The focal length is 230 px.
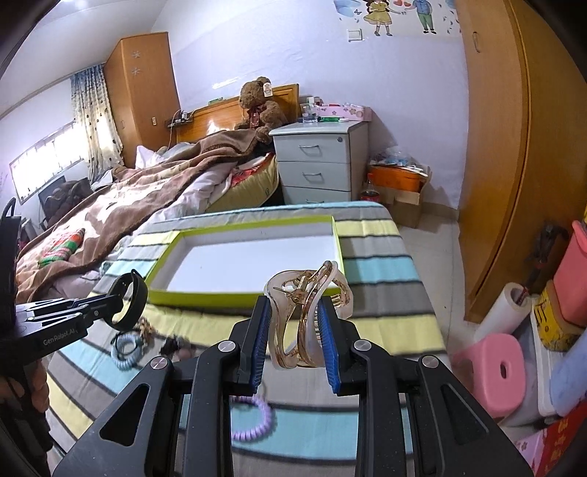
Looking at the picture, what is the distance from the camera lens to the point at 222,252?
0.364 m

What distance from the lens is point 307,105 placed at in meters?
1.177

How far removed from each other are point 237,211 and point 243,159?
74.7 cm

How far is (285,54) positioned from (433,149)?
3.753ft

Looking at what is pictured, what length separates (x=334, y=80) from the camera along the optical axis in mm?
1104

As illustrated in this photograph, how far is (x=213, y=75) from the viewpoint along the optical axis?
1470 millimetres

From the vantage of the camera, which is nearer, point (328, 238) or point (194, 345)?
point (194, 345)

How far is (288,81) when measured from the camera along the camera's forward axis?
124.5 centimetres

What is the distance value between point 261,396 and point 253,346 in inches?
5.82

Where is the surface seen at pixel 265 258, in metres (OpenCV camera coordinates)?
(-0.040, 0.018, 0.338)

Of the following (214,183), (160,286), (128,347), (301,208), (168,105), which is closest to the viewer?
(128,347)

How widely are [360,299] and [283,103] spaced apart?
4.590 feet

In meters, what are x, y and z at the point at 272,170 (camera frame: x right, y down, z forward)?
(-0.101, -0.396, 1.128)

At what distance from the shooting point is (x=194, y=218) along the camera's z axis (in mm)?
493

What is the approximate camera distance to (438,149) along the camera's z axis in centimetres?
103.2

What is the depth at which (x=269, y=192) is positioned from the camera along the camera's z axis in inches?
44.93

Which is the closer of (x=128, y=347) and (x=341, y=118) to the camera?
(x=128, y=347)
